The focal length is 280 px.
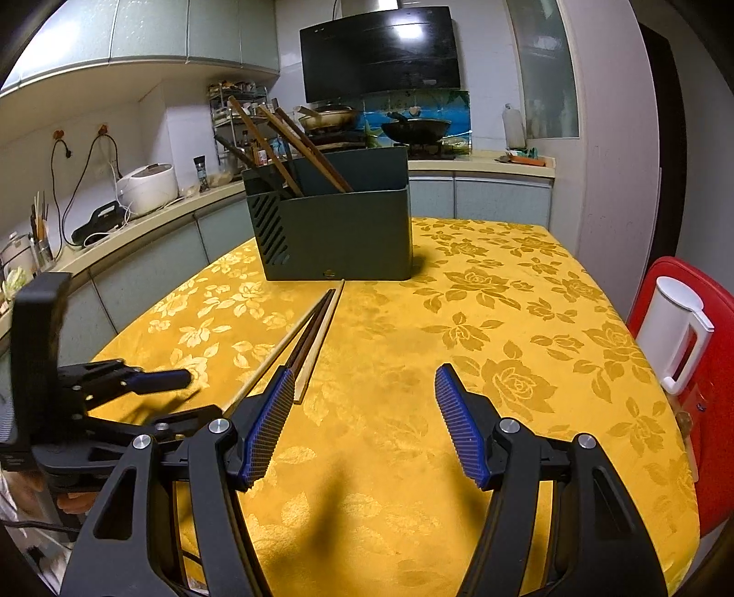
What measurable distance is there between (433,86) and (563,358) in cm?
142.9

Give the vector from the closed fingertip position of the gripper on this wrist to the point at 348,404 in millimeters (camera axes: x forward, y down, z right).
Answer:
(66, 38, -13)

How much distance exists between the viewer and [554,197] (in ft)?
2.64

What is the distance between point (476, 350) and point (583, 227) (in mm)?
713

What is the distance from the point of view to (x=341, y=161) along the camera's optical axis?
327 millimetres

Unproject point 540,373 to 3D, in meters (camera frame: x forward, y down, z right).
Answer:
(0.192, 0.058, 0.143)

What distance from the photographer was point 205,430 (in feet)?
0.23

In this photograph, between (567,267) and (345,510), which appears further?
(567,267)

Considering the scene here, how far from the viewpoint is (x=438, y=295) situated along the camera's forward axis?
0.31 meters

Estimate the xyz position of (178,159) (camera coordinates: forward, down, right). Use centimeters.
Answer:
(100.8, -68.1, -88.9)

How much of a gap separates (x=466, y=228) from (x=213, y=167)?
4.451 ft

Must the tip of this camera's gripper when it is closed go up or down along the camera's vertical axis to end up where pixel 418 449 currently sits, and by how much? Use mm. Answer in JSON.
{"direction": "down", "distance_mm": 56}

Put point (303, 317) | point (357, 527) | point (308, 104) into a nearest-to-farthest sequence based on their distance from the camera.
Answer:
point (357, 527) → point (303, 317) → point (308, 104)

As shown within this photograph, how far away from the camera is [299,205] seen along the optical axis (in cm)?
32.5

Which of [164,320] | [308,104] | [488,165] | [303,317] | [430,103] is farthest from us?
[308,104]

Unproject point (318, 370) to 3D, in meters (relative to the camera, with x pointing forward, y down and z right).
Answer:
(0.229, 0.057, -0.038)

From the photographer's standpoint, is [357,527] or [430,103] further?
[430,103]

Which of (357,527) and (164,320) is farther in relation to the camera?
(164,320)

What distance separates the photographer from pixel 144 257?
638mm

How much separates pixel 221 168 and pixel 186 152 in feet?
0.85

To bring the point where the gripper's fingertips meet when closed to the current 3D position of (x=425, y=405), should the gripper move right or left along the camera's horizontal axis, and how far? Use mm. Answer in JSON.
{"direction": "right", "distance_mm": 42}

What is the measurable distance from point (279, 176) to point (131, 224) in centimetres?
82.1

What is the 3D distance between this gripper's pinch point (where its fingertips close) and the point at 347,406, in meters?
0.08

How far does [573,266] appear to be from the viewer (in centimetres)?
34.2

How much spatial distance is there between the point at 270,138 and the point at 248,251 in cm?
134.8

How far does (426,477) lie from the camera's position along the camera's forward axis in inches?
5.46

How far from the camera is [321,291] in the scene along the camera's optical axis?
35.0cm
